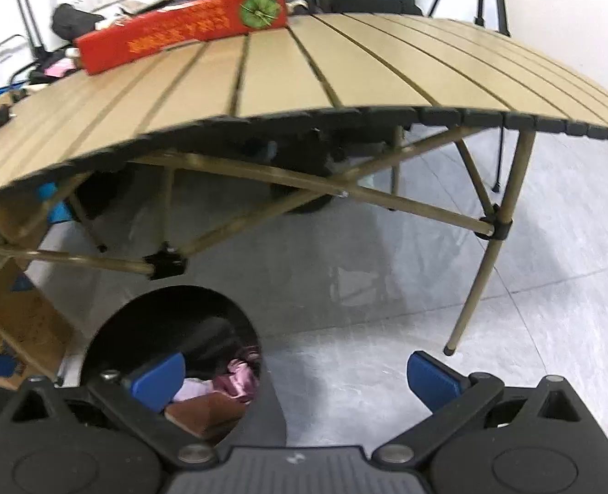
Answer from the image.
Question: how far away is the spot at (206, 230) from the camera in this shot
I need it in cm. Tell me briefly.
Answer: Seen from the camera, the spot at (206, 230) lies at a depth of 87.5 cm.

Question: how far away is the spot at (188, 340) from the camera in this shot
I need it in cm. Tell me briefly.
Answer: Seen from the camera, the spot at (188, 340) lies at a depth of 45.0 cm.

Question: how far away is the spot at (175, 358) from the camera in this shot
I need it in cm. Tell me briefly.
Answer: Seen from the camera, the spot at (175, 358) lies at a depth of 11.3 cm.

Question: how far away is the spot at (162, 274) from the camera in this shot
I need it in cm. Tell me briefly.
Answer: Seen from the camera, the spot at (162, 274) lies at a depth of 36.1 cm.

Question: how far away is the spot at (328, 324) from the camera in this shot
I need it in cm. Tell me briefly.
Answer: Seen from the camera, the spot at (328, 324) lies at a depth of 64.6 cm.

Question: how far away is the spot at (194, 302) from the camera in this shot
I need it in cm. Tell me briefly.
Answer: Seen from the camera, the spot at (194, 302) lies at a depth of 40.1 cm.

